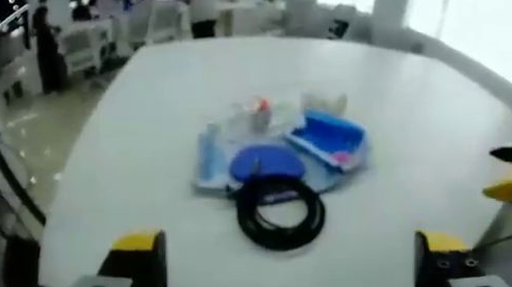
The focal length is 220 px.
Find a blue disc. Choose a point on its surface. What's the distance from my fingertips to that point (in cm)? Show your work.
Where the fingertips would meet: at (283, 228), depth ~ 12.4 cm
Blue disc: at (256, 159), depth ~ 32.3 cm
Ahead = object depth - fingertip depth = 32.3 - 12.4 = 19.9 cm
Right of the fingertips ~ -4.3 cm
Down from the fingertips ~ -2.6 cm
Total distance = sqrt(ahead**2 + right**2 + down**2) = sqrt(19.9**2 + (-4.3)**2 + (-2.6)**2) = 20.5 cm
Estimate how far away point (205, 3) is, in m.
2.118
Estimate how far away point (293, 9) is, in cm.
209.9
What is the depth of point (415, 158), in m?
0.397
